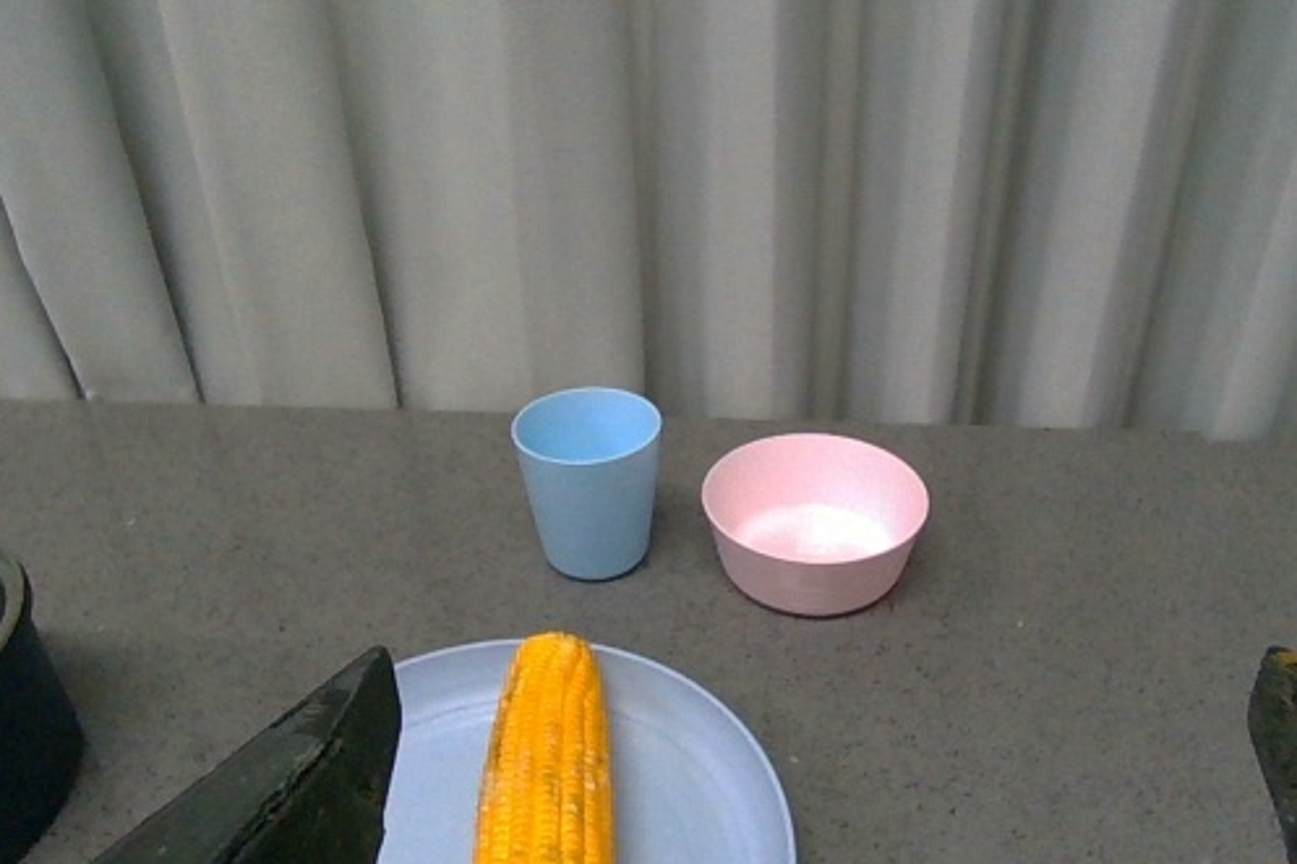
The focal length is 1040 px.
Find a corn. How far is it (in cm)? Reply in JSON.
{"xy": [541, 815], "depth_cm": 36.6}
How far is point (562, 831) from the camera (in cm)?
36.1
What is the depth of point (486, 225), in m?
0.660
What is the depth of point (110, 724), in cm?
47.6
